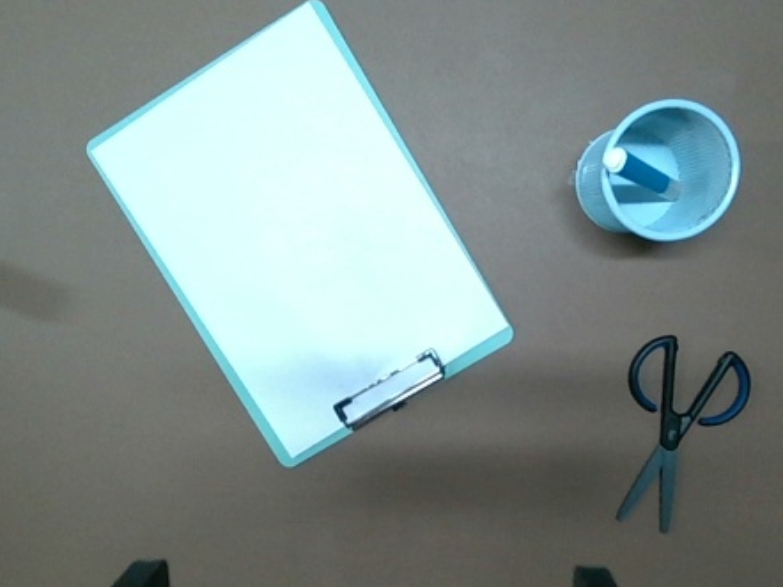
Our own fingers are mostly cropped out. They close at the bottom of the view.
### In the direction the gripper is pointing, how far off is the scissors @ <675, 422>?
38.3 cm

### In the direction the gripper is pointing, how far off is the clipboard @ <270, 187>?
40.1 cm

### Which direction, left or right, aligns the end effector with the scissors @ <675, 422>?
right

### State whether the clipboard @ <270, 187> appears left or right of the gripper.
left

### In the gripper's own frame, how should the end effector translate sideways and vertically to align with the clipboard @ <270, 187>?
left: 10.7 cm, then up: 13.0 cm

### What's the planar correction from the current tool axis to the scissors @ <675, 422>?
right: 21.9 cm, then down: 5.8 cm

